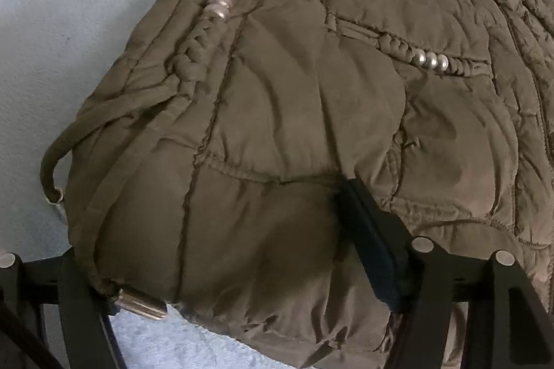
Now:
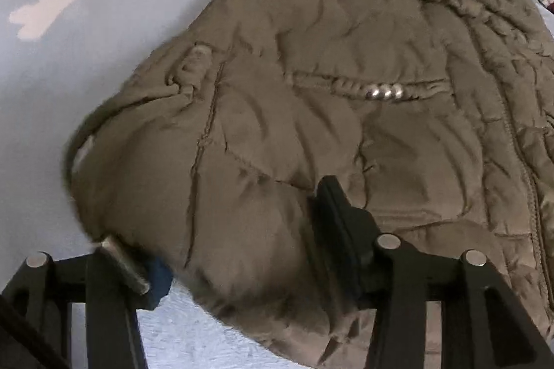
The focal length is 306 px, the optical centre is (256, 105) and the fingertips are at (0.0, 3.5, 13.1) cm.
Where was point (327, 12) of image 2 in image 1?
out of view
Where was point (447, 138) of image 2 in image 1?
[491, 124]
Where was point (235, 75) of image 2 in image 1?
[268, 12]
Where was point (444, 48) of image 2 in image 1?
[486, 30]
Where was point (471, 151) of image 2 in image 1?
[510, 144]
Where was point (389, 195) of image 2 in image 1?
[423, 182]
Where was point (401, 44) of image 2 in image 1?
[448, 14]
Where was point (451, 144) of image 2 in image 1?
[494, 132]
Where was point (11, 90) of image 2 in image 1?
out of view
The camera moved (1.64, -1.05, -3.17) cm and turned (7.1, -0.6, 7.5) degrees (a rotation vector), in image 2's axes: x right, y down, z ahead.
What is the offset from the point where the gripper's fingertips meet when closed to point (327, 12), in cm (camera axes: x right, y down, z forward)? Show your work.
Same point in image 1: out of view, so can't triangulate
Depth by eye ≈ 22.7 cm
Right of the camera ≈ 5.6 cm
Down from the camera ≈ -7.3 cm
From the fingertips = (right, down, depth) − fingertips = (5.6, -7.3, 22.7) − (0.0, 3.5, 13.1) = (5.6, -10.8, 9.6) cm
Between the fingers? no
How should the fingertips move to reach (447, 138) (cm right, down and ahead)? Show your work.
Same point in image 1: (491, 124)
Lens distortion: too large to triangulate
Depth by eye ≈ 16.1 cm
Right of the camera ≈ 11.8 cm
Down from the camera ≈ 2.0 cm
From the fingertips = (right, down, depth) − fingertips = (11.8, 2.0, 16.1) − (0.0, 3.5, 13.1) = (11.8, -1.5, 3.0) cm
Between the fingers? no
